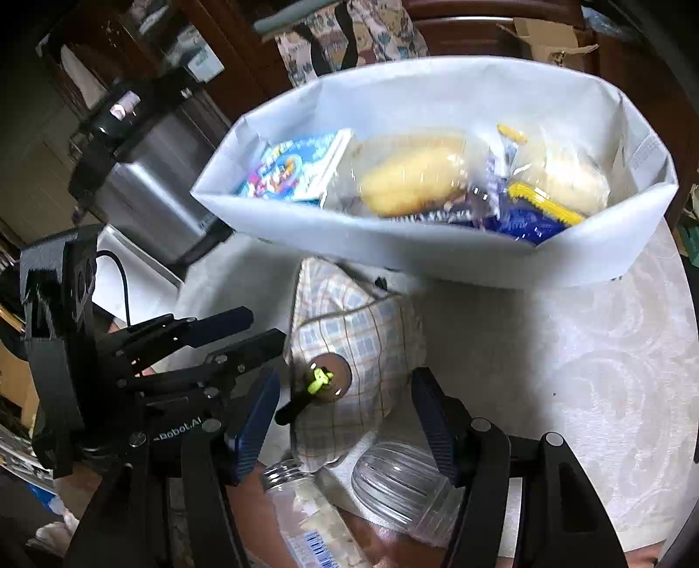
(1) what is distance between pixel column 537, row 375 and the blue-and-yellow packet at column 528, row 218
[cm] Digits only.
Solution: 8.9
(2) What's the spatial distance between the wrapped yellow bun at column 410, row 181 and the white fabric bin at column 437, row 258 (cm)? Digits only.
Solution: 5.2
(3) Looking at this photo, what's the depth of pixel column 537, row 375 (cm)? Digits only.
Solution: 11.6
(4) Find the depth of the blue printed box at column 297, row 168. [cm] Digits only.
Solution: 19.4
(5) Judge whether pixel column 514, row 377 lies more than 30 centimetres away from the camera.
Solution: no
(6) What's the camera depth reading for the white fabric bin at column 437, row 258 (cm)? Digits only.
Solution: 11.8
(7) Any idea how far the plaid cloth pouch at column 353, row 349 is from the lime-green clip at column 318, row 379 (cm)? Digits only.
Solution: 2.1
